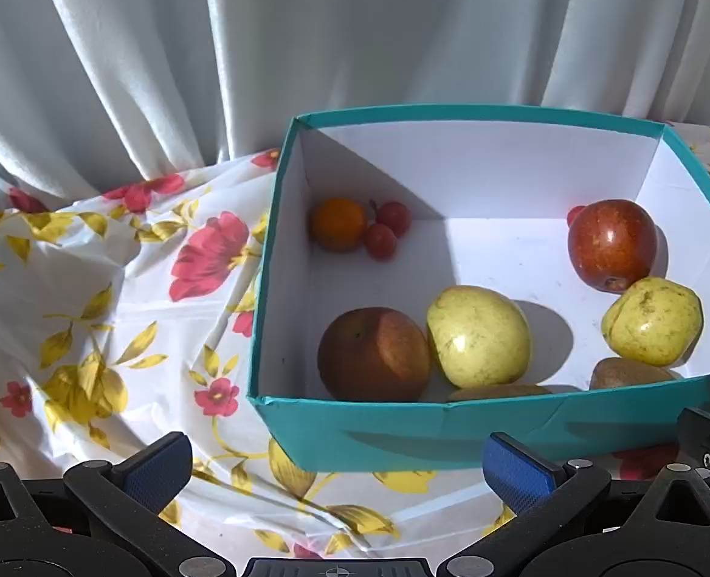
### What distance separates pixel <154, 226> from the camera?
About 379 millimetres.

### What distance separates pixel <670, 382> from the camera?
About 156 millimetres.

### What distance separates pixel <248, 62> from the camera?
About 349 millimetres.

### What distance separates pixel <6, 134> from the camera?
About 324 millimetres.

